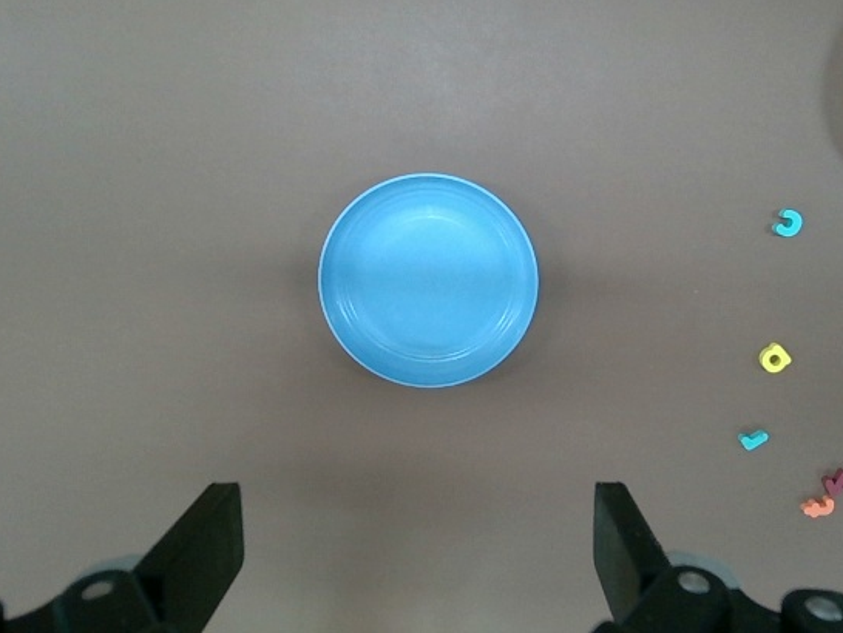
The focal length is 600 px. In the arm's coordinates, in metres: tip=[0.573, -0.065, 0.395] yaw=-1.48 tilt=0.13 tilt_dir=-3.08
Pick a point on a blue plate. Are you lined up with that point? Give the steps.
Blue plate: pixel (426, 266)
Where the gripper would land: (447, 242)
Gap right in the image ~ -0.019 m
Gap up in the image ~ -0.021 m
Image right, in the arm's axes = (cos(yaw), sin(yaw)) = (cos(-1.48), sin(-1.48)) = (0.091, -0.996)
Image up, in the arm's axes = (-sin(yaw), cos(yaw)) = (0.996, 0.091)
Move = gap right * image right + gap up * image up = -0.019 * (0.091, -0.996) + (-0.021) * (0.996, 0.091) = (-0.023, 0.017) m
Goal = tip + move = (0.573, -0.065) + (-0.023, 0.017) = (0.550, -0.048) m
Distance to move = sqrt((-0.023)**2 + 0.017**2) = 0.029 m
Lined up (within 0.02 m)? 0.029 >= 0.02, so no
